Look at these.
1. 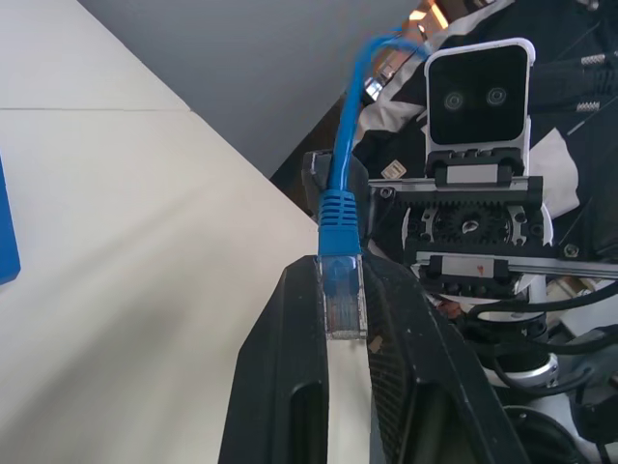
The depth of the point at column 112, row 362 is 21.6 centimeters.
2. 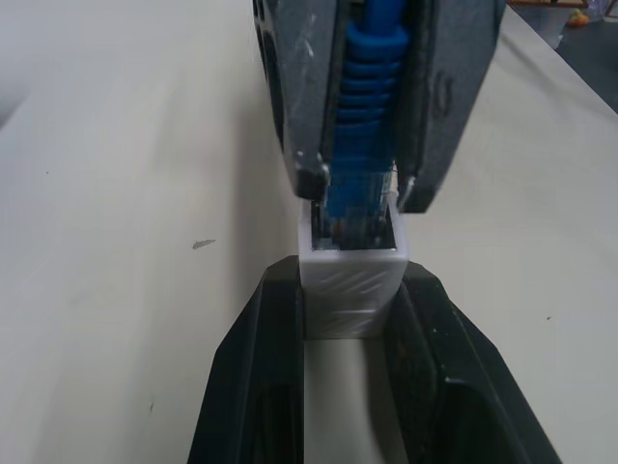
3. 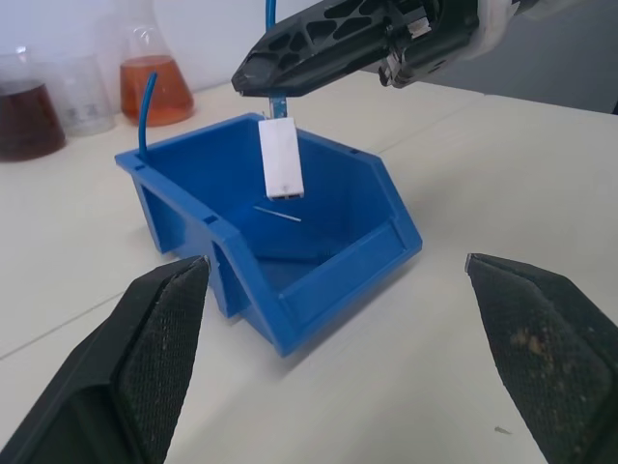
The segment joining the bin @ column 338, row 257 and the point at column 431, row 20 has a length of 12.0 centimeters.
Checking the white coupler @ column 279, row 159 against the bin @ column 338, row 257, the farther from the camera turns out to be the bin.
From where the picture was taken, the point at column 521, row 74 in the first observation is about 15.6 centimeters away.
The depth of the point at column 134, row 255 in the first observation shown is 28.9 centimeters.
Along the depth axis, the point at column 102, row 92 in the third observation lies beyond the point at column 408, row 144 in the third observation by 7.7 centimeters.
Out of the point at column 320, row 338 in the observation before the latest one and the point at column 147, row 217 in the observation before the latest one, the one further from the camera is the point at column 147, row 217 in the observation before the latest one.
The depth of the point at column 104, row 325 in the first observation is 22.9 centimeters.
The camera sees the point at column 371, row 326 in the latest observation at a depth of 22.9 centimeters.
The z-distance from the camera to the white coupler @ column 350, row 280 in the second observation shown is 7.3 centimeters.
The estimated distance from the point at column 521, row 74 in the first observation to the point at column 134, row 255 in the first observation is 27.1 centimeters.
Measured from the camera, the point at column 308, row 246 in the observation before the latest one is 7.2 centimeters away.
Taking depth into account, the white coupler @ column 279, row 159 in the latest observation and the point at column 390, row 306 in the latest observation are 12.3 centimeters apart.
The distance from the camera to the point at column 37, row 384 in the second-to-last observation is 8.6 centimeters.
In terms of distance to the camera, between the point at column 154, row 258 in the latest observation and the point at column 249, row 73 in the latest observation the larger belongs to the point at column 154, row 258 in the latest observation.
